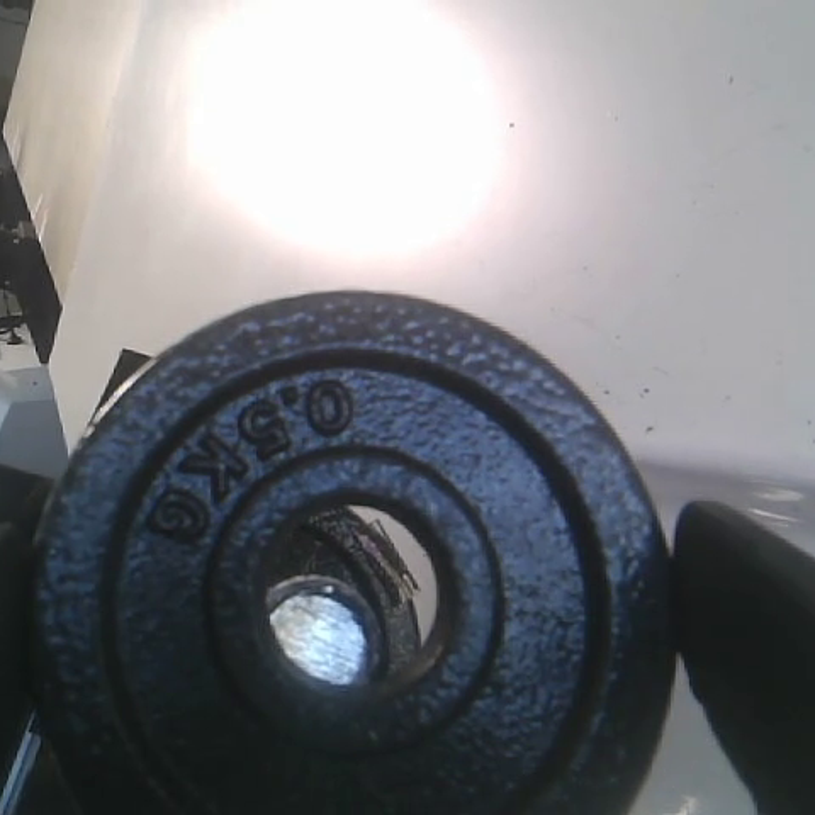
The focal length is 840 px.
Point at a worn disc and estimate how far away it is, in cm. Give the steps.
Position in the image: (304, 406)
Edges: (43, 554), (666, 554)
Apparent span = 666 - 43 = 623 px
Physical span ≈ 7.6 cm
Distance from the camera = focal length × physical span / apparent span = 840 × 7.6 / 623 = 10.2 cm
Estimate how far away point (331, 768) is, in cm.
9.8
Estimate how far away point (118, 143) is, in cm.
86.1
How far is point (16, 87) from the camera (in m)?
1.850
